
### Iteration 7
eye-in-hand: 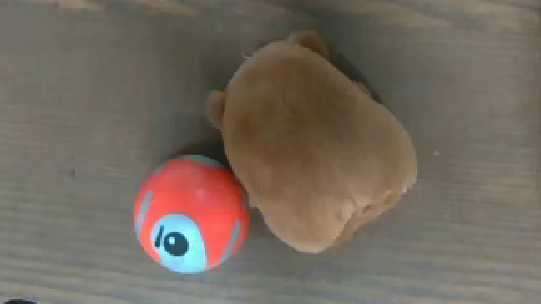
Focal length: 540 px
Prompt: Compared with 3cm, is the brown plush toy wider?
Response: Yes

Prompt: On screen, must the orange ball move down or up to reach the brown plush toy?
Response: Up

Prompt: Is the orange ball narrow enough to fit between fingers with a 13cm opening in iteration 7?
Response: Yes

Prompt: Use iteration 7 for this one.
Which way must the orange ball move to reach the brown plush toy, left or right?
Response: Right


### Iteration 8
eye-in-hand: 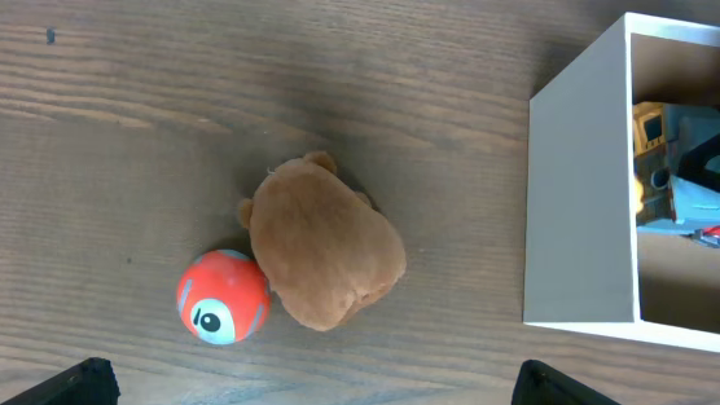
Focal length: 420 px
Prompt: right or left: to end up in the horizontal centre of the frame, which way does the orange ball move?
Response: Right

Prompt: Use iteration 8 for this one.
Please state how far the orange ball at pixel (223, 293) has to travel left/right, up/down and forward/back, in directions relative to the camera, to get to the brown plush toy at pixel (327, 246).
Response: 5.9cm to the right; 2.8cm up; 2.0cm back

